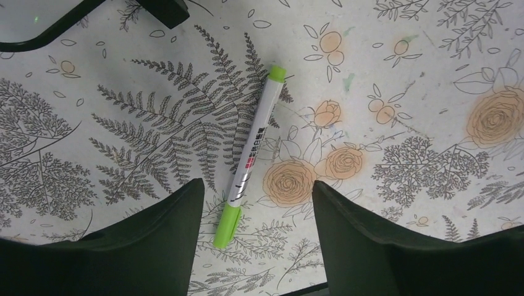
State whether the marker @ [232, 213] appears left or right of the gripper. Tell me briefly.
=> Confirmed: left.
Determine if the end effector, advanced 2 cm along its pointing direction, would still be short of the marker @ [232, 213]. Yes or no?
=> no
